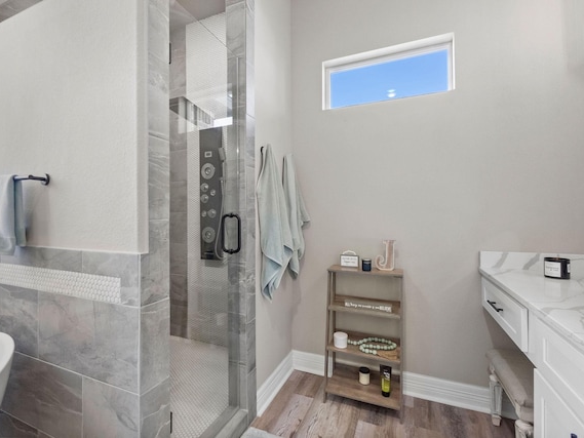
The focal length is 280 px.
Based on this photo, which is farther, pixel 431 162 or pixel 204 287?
pixel 431 162

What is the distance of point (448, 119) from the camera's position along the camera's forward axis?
191 centimetres

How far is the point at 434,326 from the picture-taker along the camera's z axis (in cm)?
195

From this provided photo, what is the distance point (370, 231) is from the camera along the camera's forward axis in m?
2.09

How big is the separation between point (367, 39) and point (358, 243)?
1.54 meters

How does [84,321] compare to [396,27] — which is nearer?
[84,321]

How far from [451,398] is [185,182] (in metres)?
2.17

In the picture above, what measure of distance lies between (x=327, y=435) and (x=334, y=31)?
2782mm

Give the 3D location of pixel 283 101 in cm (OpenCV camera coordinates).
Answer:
(-7, -93, 217)

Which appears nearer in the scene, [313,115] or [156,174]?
[156,174]

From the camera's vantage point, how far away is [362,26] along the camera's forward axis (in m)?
2.11

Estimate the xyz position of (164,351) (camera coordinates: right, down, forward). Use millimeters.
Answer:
(-509, 528, 1082)

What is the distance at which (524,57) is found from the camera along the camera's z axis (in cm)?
176

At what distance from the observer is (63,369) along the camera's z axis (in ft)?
3.72

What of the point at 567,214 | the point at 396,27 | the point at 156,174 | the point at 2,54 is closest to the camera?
the point at 156,174

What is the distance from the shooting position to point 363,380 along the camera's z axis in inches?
74.8

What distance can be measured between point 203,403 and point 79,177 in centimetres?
129

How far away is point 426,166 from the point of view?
195 cm

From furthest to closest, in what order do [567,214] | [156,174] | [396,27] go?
[396,27] > [567,214] > [156,174]

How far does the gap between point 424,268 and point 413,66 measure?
58.5 inches

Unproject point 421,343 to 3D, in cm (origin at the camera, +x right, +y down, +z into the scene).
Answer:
(90, 87, 198)

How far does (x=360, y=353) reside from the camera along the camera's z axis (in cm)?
183

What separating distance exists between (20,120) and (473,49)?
2.63m
